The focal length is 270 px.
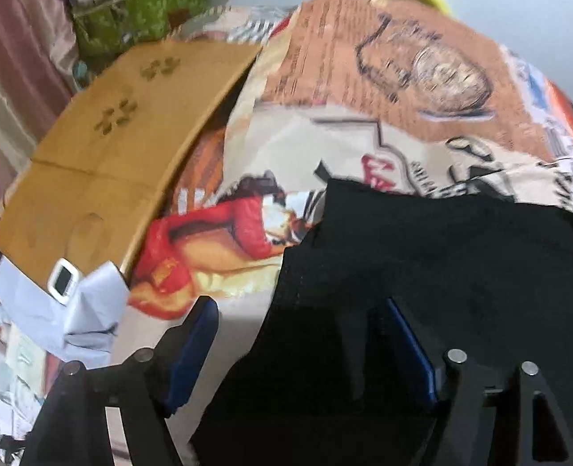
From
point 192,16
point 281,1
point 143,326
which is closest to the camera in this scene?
point 143,326

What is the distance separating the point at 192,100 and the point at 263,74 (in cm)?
10.8

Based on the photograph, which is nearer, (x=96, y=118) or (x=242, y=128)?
(x=242, y=128)

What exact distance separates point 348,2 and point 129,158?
44.7 centimetres

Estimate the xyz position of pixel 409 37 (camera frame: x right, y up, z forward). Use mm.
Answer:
(193, 314, 321)

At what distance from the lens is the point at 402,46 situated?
0.33 meters

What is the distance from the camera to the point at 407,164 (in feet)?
0.91

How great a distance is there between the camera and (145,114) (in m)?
0.33

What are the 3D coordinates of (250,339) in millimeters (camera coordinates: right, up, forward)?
(-19, -55, 134)

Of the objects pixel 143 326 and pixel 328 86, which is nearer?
pixel 143 326

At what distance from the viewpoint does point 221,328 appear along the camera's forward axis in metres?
0.14

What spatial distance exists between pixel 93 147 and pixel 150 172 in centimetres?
13.0

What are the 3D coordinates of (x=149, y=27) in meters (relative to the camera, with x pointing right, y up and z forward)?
(-0.576, 0.831, 0.770)

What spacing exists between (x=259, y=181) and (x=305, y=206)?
4.9cm

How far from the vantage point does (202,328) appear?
0.09 m

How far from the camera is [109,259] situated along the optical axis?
23.9 centimetres

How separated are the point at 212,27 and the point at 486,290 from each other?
73.3 centimetres

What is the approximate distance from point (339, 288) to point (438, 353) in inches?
2.05

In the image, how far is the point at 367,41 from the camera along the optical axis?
0.34 metres

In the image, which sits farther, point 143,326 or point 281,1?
point 281,1

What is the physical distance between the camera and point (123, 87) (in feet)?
1.21

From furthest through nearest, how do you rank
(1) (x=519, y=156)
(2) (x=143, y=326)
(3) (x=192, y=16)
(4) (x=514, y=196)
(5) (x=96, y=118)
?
(3) (x=192, y=16)
(5) (x=96, y=118)
(1) (x=519, y=156)
(4) (x=514, y=196)
(2) (x=143, y=326)

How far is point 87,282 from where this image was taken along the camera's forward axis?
0.20 metres
